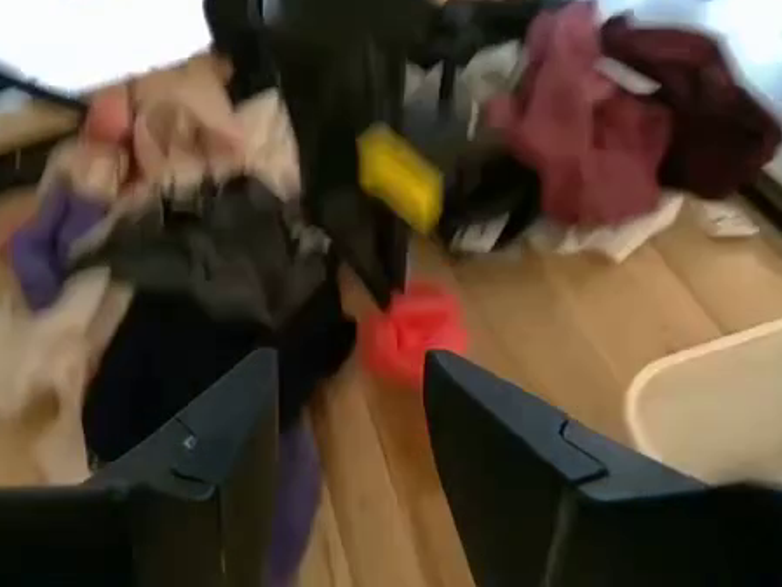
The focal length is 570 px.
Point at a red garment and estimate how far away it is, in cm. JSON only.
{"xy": [727, 140], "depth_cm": 44.0}
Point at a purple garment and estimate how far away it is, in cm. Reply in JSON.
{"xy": [68, 213], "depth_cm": 54.6}
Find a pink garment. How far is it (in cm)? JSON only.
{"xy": [587, 133], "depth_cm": 42.1}
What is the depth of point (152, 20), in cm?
96.0
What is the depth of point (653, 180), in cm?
45.5
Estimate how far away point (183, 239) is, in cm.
46.8
